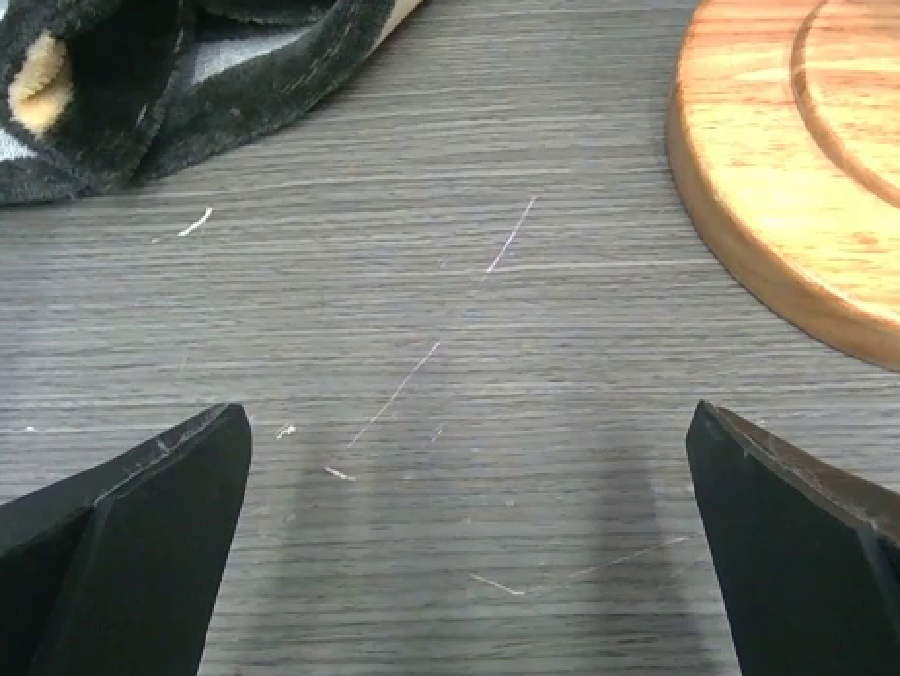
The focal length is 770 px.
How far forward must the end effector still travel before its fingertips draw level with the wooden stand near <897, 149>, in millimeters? That'd be 75 mm.
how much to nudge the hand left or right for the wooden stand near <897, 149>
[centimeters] 10.7 cm to the right or so.
